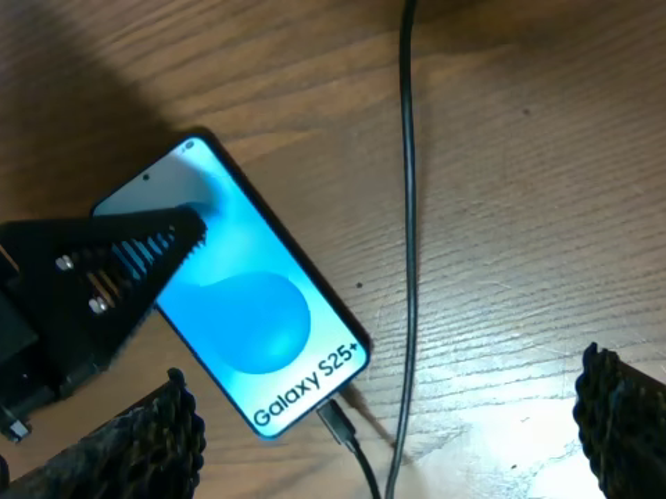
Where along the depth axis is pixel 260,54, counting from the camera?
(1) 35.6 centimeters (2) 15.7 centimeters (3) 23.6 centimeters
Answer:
3
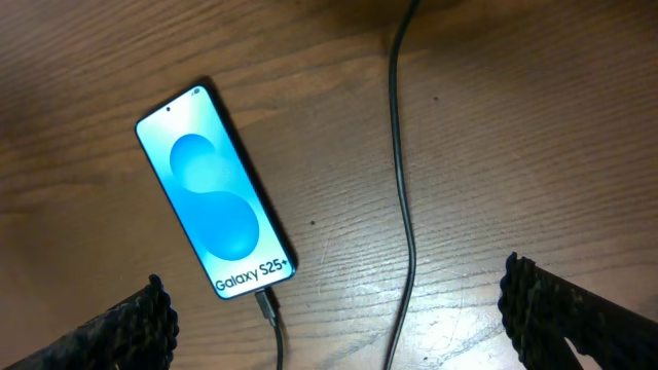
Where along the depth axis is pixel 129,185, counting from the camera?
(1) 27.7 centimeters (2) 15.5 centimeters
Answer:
1
